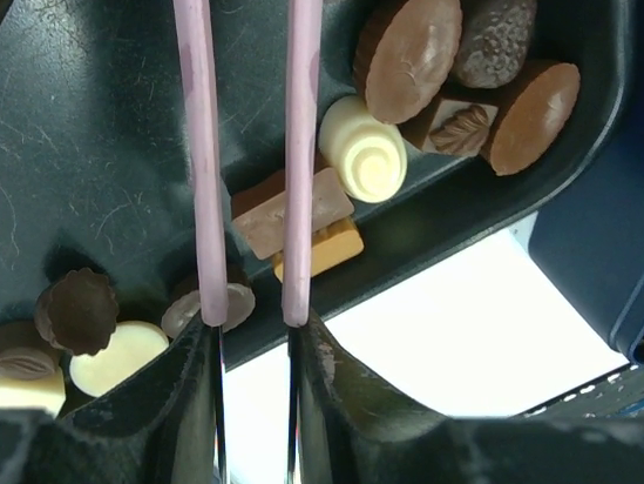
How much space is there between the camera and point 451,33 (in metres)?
0.139

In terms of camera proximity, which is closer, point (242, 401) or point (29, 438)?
point (29, 438)

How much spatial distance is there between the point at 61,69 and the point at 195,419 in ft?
0.329

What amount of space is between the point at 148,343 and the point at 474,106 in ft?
0.455

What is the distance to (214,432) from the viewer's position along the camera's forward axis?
11.8 centimetres

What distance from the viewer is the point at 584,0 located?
146mm

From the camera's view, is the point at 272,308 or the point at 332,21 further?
the point at 272,308

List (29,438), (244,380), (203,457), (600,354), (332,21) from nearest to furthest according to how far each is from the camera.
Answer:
(29,438) → (203,457) → (332,21) → (244,380) → (600,354)

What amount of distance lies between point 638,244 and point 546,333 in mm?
126

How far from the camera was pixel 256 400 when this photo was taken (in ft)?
0.837

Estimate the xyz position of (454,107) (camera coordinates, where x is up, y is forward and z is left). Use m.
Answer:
(0.040, 0.157, -0.039)

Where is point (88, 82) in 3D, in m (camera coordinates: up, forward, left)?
(0.044, 0.133, 0.064)

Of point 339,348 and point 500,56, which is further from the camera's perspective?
point 500,56

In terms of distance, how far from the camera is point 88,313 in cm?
16.4

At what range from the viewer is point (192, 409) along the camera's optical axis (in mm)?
82

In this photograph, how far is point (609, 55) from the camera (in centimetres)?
15.4

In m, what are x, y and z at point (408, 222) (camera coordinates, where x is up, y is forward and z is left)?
(0.007, 0.190, -0.031)

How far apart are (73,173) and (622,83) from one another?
16.5cm

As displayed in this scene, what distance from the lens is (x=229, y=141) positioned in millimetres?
157

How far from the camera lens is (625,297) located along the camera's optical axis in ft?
0.607

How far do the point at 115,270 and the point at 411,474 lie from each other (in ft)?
0.513

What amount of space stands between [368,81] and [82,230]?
0.103 meters

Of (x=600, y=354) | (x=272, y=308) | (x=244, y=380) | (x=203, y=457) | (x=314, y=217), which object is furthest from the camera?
(x=600, y=354)
